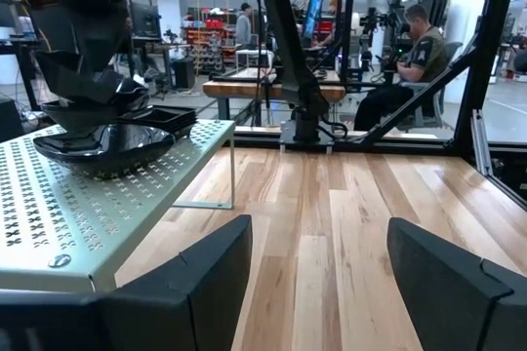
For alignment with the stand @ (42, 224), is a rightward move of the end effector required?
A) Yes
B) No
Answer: B)
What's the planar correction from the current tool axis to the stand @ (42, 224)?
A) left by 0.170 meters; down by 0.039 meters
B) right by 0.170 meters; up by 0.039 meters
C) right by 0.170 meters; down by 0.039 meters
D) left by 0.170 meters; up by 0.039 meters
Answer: A)
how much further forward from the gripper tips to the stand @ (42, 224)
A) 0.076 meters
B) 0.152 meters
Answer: A)
